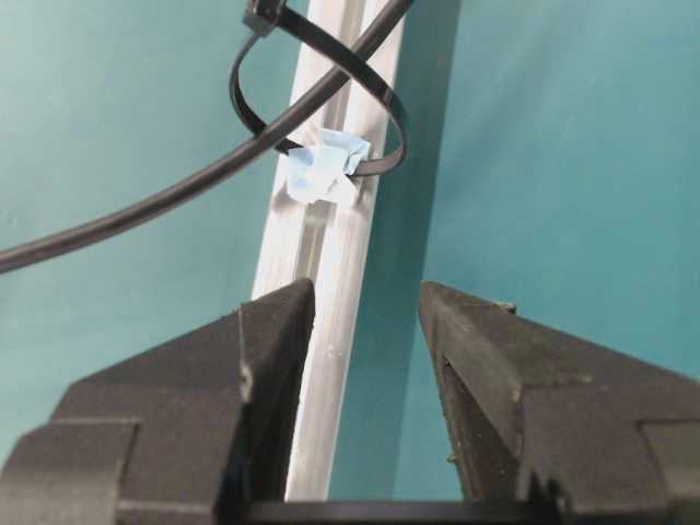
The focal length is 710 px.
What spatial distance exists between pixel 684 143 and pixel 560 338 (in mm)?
178

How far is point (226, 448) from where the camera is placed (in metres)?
0.068

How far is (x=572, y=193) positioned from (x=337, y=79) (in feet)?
0.345

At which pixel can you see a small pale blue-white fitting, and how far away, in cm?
(319, 171), 19.7 cm

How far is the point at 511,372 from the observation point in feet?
0.279

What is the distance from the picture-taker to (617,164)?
240 millimetres

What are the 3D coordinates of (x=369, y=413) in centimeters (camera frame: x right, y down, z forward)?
(0.7, 4.2, 21.2)

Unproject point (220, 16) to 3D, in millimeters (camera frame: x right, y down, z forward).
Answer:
(-43, -87, 243)

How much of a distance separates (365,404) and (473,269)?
5.5 cm

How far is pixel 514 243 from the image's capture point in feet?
0.754

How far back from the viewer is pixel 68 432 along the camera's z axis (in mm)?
71

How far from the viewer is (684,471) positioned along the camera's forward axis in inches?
2.59

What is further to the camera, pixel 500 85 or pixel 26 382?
pixel 500 85

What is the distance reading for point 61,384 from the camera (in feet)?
0.680

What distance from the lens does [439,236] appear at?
8.98 inches

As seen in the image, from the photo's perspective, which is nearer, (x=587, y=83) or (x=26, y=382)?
(x=26, y=382)

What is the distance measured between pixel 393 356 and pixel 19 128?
5.47 inches
